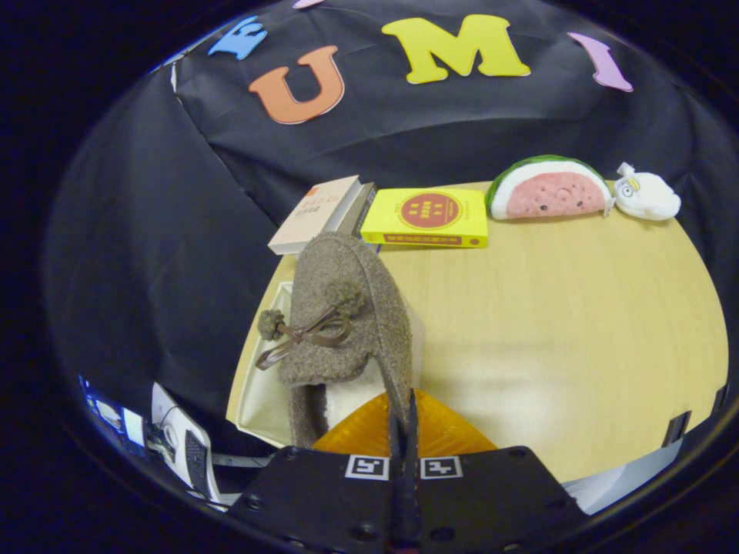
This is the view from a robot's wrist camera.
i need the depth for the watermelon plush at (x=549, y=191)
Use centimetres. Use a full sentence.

The range from the camera to the watermelon plush at (x=549, y=191) is 38.0cm.

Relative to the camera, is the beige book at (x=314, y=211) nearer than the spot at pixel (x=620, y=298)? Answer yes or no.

no

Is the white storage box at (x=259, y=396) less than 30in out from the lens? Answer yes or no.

yes

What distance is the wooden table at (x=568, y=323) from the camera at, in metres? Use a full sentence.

Relative to the camera, the wooden table at (x=568, y=323) sits at a depth of 0.296m.

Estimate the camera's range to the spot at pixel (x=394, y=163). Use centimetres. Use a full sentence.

In camera coordinates, the spot at pixel (x=394, y=163) has a depth of 74.2cm.

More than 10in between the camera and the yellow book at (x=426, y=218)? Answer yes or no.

yes

